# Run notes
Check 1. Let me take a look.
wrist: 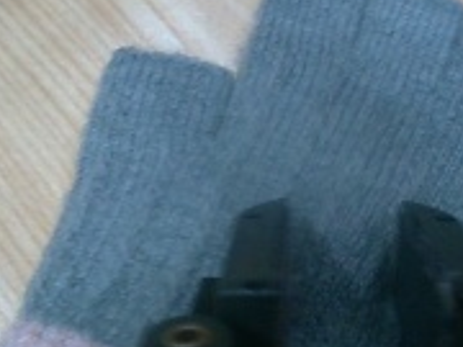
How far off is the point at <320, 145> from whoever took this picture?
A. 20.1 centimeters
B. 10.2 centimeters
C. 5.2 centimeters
B

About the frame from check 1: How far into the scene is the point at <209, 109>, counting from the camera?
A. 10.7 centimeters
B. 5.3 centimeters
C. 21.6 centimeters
A

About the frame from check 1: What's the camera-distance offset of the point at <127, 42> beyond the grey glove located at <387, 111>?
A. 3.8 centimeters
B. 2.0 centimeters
A

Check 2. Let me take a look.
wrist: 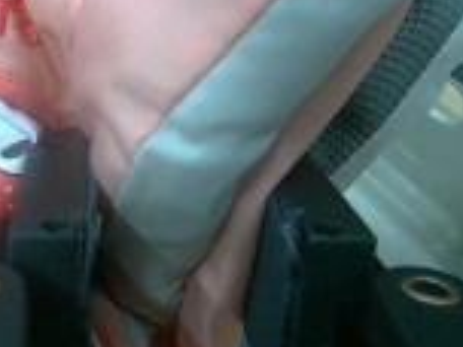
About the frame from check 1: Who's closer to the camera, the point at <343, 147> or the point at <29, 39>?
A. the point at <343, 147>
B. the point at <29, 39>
A

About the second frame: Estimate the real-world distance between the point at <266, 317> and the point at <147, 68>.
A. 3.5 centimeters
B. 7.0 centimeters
A

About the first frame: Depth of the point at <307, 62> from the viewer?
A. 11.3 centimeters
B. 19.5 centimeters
A

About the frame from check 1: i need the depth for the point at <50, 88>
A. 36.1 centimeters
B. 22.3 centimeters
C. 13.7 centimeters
C

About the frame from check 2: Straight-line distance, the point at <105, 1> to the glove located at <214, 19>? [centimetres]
1.4 centimeters.

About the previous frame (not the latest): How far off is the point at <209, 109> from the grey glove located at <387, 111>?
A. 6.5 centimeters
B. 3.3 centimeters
B

